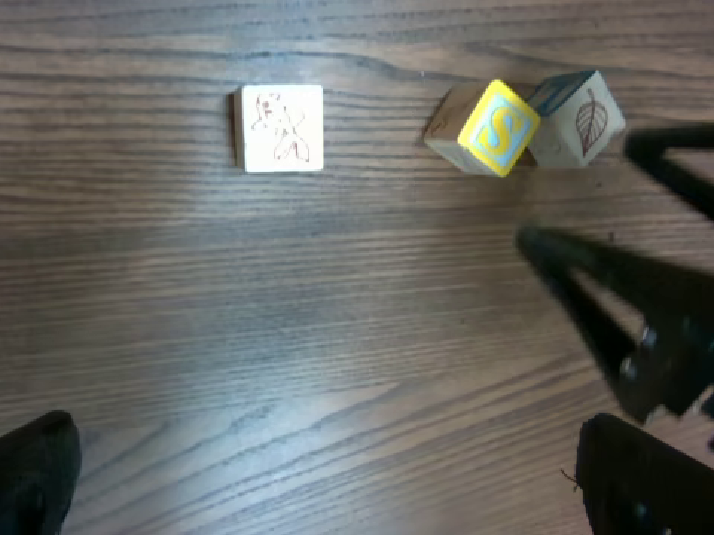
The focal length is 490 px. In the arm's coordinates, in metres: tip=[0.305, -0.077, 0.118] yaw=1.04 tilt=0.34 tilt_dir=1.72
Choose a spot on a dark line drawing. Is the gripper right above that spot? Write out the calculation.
Dark line drawing: pixel (280, 116)
Where the gripper would land: (243, 277)
Gap right in the image ≈ 0.012 m
Gap up in the image ≈ 0.067 m
Image right, in the arm's axes = (cos(yaw), sin(yaw)) = (cos(1.04), sin(1.04)) = (0.506, 0.862)
Image up, in the arm's axes = (-sin(yaw), cos(yaw)) = (-0.862, 0.506)
Move = gap right × image right + gap up × image up = 0.012 × (0.506, 0.862) + 0.067 × (-0.862, 0.506) = (-0.052, 0.044) m
New position = tip + move = (0.305, -0.077) + (-0.052, 0.044) = (0.253, -0.033) m
Length of the move = √((-0.052)² + 0.044²) = 0.068 m
Lined up (within 0.02 m)? 0.068 ≥ 0.02, so no
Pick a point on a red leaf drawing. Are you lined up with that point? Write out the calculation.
Red leaf drawing: pixel (594, 116)
Where the gripper would land: (243, 277)
Gap right in the image ≈ 0.149 m
Gap up in the image ≈ 0.071 m
Image right, in the arm's axes = (cos(yaw), sin(yaw)) = (cos(1.04), sin(1.04)) = (0.506, 0.862)
Image up, in the arm's axes = (-sin(yaw), cos(yaw)) = (-0.862, 0.506)
Move = gap right × image right + gap up × image up = 0.149 × (0.506, 0.862) + 0.071 × (-0.862, 0.506) = (0.014, 0.164) m
New position = tip + move = (0.305, -0.077) + (0.014, 0.164) = (0.319, 0.087) m
Length of the move = √(0.014² + 0.164²) = 0.165 m
Lined up (within 0.02 m)? 0.165 ≥ 0.02, so no
